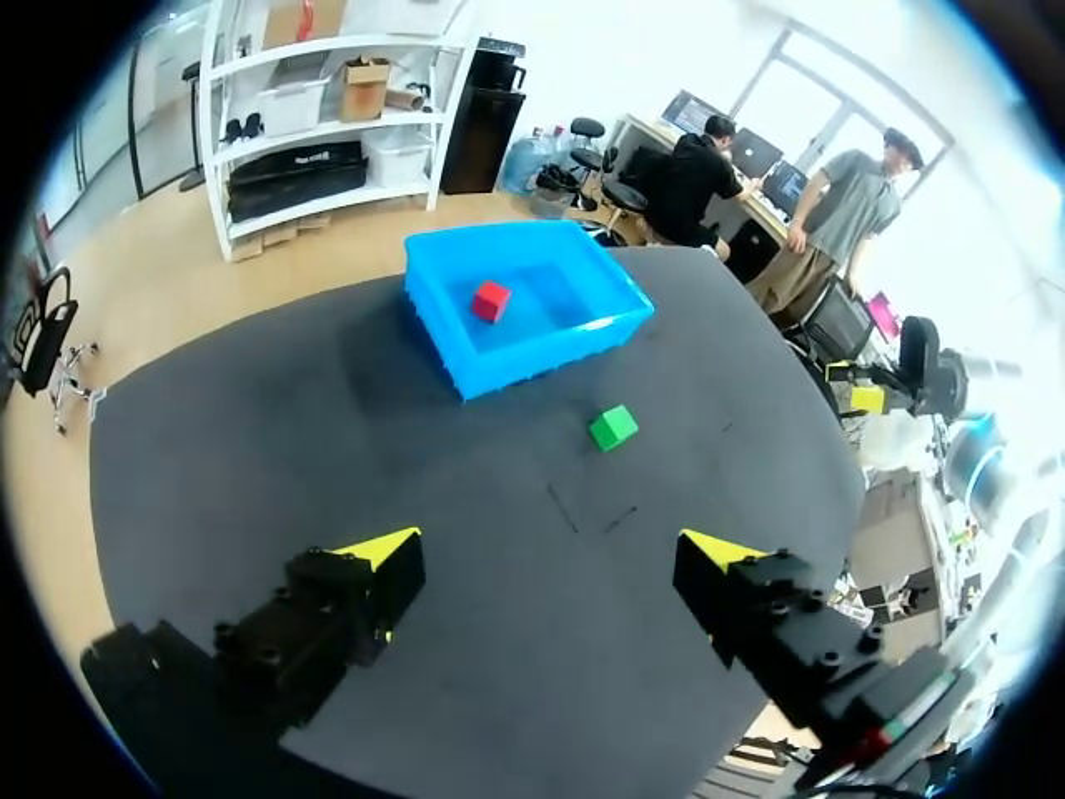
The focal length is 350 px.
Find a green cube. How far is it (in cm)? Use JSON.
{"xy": [613, 428], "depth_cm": 31.9}
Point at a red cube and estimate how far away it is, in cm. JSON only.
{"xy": [490, 300], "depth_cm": 33.9}
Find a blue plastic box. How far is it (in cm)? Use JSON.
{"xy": [533, 358], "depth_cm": 30.8}
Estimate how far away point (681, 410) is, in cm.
40.5
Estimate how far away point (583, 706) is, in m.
0.208
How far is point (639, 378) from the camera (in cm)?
40.4
